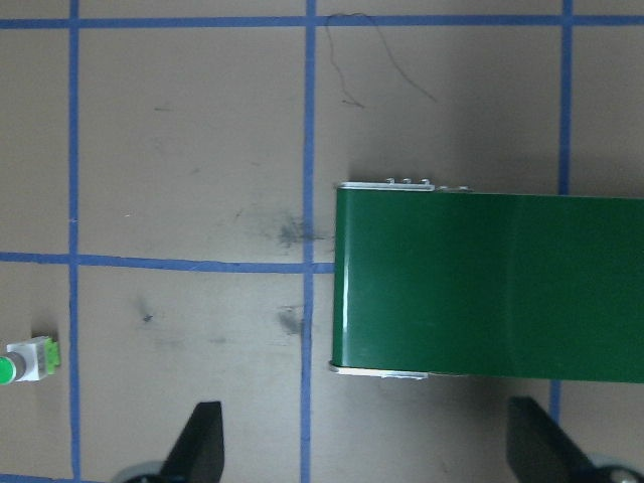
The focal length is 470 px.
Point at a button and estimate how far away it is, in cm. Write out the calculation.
Position in the image: (22, 361)
Opposite edges: (27, 340), (31, 381)
Size in the image = √((31 − 27)² + (381 − 340)²) = 41 px
Physical size ≈ 3.9 cm
Depth = focal length × physical size ÷ size in the image = 470 × 3.9 ÷ 41 = 44.7 cm
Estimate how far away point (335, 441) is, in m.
0.446
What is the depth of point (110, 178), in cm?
45.0
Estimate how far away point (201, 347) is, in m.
0.452
